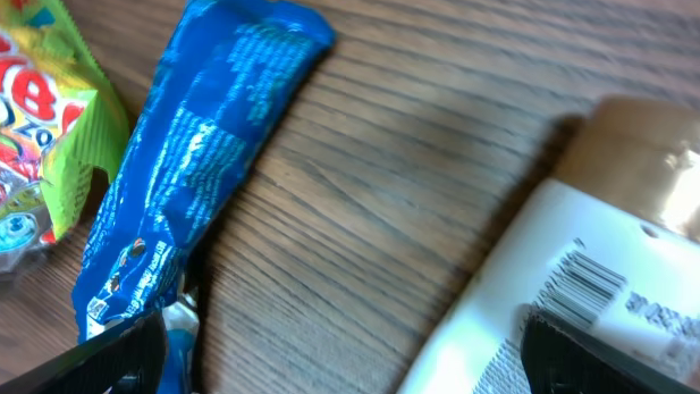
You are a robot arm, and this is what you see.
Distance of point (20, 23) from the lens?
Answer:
158 mm
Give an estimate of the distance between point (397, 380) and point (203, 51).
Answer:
144 mm
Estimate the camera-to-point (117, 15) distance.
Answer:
167 mm
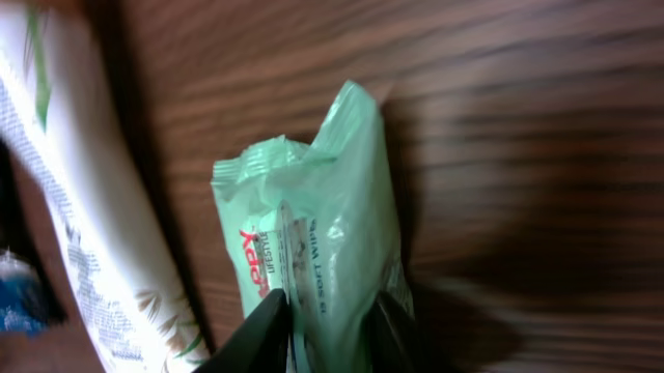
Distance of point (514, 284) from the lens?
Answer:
100 mm
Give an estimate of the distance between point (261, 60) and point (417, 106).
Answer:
60 mm
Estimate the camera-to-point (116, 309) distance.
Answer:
149 mm
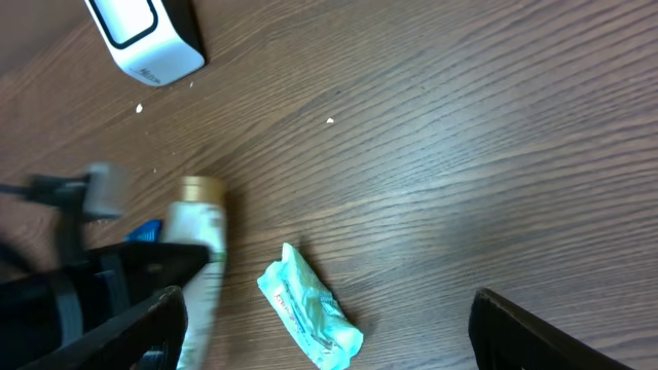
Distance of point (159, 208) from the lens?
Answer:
430 mm
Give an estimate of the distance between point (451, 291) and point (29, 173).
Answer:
638 mm
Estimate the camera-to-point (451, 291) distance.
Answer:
308 mm
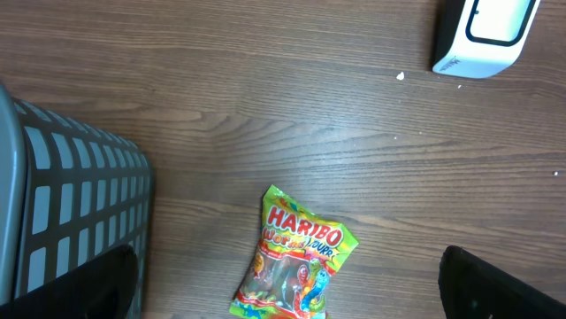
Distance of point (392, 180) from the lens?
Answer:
414 mm
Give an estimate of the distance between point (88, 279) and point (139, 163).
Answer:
282 mm
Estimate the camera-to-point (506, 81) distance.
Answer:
419 mm
